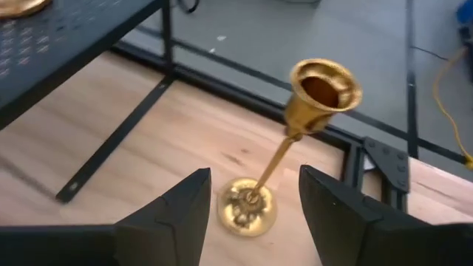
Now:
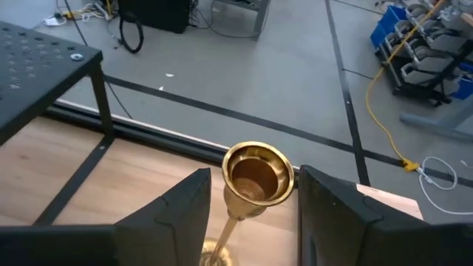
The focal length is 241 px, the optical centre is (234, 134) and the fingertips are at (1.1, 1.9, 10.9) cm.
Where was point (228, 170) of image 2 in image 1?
[299, 80]
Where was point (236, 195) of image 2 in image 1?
[303, 101]
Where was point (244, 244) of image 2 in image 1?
[284, 191]
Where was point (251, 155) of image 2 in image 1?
[318, 73]
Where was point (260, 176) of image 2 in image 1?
[321, 95]
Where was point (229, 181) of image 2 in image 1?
[299, 88]
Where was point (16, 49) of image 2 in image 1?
out of view
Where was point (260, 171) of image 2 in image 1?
[320, 91]
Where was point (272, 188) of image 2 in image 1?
[333, 104]
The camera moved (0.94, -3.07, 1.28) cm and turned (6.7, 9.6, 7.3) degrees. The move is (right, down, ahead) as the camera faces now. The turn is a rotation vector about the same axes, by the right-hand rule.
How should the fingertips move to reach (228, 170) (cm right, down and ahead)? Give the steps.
In image 1: (299, 80)
Lens distortion: small
Corrected for the turn = (299, 80) rotated by (-6.7, -9.6, -7.3) degrees = (251, 105)
Parallax in y = 105 - 170 = -65 px
Pixels from centre = 105 - 134 = -29 px
Depth = (focal length × move down - pixels from centre × move ahead) / parallax = (241 × (-3.07) - (-29) × 1.28) / (-65) = (-739.87 - (-37.12)) / (-65) = -702.75 / (-65) = 10.8 cm
Right of the camera = (x - centre x) × depth / focal length = (228 - 234) × 10.8 / 241 = -0.3 cm
Down from the camera = (y - centre y) × depth / focal length = (170 - 134) × 10.8 / 241 = 1.6 cm
Offset = (right, down, depth) - fingertips = (-0.3, 1.6, 10.8) - (1.1, 1.9, 10.9) = (-1.4, -0.3, -0.1) cm
Would the fingertips close on that exact spot? yes
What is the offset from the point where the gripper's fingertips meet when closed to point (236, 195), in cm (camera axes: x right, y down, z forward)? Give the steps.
In image 1: (303, 101)
Lens distortion: small
Corrected for the turn = (303, 101) rotated by (-6.7, -9.6, -7.3) degrees = (258, 124)
Parallax in y = 124 - 195 = -71 px
Pixels from centre = 124 - 134 = -10 px
Depth = (focal length × move down - pixels from centre × move ahead) / parallax = (241 × (-3.07) - (-10) × 1.28) / (-71) = (-739.87 - (-12.8)) / (-71) = -727.07 / (-71) = 10.2 cm
Right of the camera = (x - centre x) × depth / focal length = (236 - 234) × 10.2 / 241 = 0.1 cm
Down from the camera = (y - centre y) × depth / focal length = (195 - 134) × 10.2 / 241 = 2.6 cm
Offset = (right, down, depth) - fingertips = (0.1, 2.6, 10.2) - (1.1, 1.9, 10.9) = (-1.0, 0.7, -0.7) cm
Would the fingertips close on that exact spot? yes
